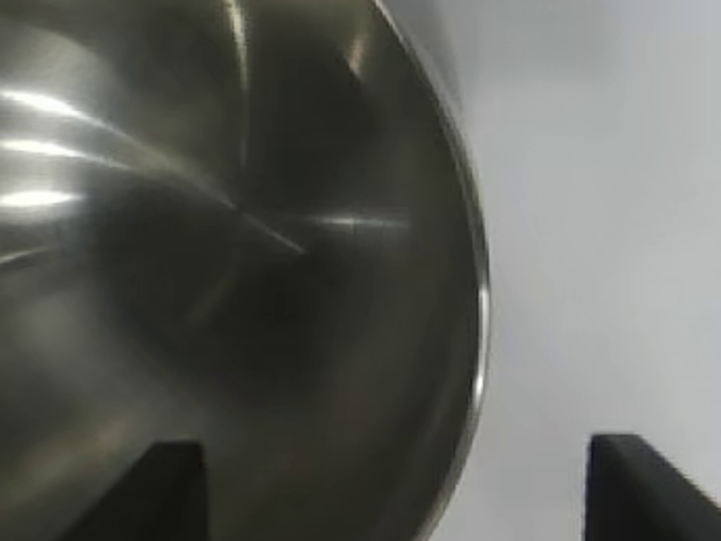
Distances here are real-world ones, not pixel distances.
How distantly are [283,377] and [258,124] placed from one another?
7.6cm

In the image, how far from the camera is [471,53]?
301 mm

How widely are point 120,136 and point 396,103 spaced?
0.298 feet

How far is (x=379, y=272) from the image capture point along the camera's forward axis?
310 millimetres

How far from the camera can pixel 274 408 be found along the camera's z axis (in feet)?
1.065

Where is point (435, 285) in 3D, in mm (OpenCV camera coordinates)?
(21, 4, 301)

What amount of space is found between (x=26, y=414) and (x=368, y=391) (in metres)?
0.099

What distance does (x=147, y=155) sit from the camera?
33.2 cm

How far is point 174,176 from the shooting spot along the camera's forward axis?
0.330m

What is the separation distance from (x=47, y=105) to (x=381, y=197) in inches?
4.15

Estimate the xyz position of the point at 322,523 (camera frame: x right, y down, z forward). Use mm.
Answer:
(-10, 67, 288)

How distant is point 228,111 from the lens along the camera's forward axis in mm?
322

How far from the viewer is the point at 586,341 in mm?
301

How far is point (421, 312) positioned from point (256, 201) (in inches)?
2.43

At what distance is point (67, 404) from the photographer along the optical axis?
322 mm

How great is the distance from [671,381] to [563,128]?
0.076 m

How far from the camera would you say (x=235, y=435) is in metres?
0.330

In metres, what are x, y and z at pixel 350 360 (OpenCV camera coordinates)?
(-0.003, 0.026, 0.315)
